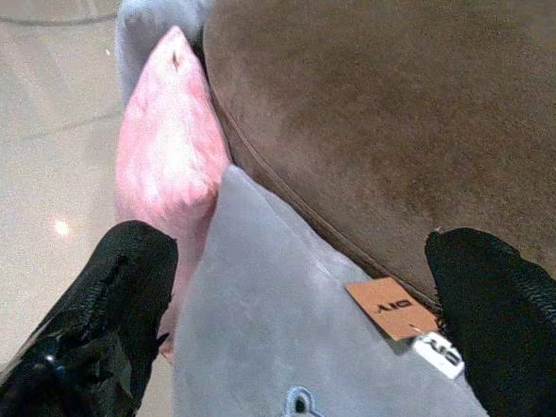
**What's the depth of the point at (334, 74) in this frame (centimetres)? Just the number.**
30.2

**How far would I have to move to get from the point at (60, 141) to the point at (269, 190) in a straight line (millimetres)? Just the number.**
801

